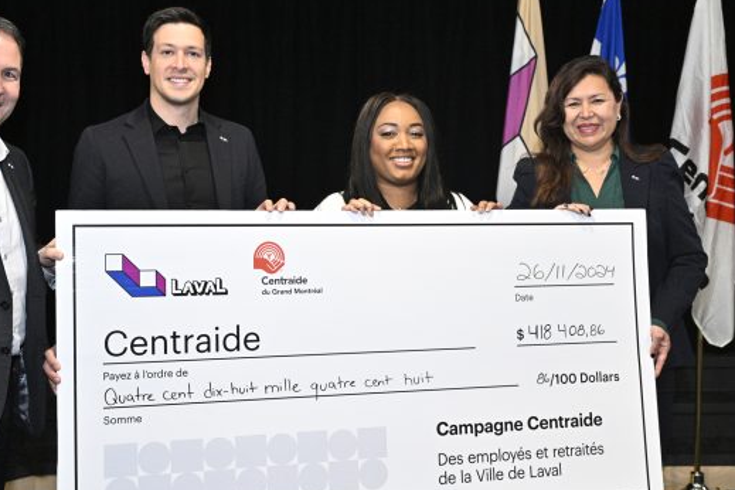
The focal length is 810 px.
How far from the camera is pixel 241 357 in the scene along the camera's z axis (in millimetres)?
1910

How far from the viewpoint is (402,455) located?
6.55 feet

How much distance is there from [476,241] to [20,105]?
407 cm

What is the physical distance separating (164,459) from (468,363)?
78 centimetres

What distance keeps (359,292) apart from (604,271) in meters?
0.67

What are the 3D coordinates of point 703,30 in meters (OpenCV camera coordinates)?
(1.80, -1.15, 4.54)

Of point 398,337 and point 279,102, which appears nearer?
point 398,337

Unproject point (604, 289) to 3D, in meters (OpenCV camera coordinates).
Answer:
(0.62, 0.12, 2.18)

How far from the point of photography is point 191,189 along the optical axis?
2293 millimetres

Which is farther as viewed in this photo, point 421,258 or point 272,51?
point 272,51

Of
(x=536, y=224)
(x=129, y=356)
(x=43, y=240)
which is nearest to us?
(x=129, y=356)

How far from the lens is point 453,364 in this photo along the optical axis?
2056mm

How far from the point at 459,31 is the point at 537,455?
3940 mm

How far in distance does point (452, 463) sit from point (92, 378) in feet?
2.94

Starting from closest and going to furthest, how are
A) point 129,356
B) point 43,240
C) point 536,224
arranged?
point 129,356
point 536,224
point 43,240

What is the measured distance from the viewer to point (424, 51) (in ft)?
18.0

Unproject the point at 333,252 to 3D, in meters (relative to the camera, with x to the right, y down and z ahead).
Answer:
(-0.08, 0.02, 2.00)

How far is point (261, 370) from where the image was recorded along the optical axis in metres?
1.92

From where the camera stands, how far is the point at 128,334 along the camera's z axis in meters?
1.84

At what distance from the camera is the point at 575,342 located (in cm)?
215

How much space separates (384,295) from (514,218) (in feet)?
1.35

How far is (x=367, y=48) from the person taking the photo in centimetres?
545

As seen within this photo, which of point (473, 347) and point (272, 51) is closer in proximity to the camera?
point (473, 347)
